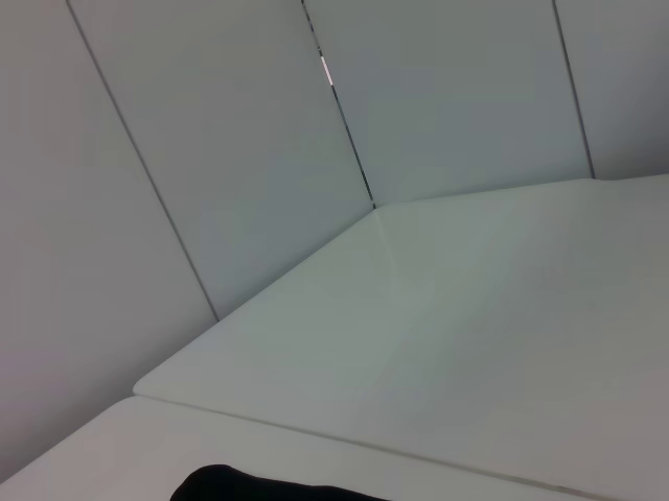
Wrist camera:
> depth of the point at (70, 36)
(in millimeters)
797 millimetres
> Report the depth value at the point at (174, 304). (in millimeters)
911 millimetres
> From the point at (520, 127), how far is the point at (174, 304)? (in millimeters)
569 millimetres
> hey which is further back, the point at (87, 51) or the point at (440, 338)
the point at (87, 51)
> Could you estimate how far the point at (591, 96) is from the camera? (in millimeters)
866 millimetres
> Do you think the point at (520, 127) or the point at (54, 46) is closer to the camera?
the point at (54, 46)
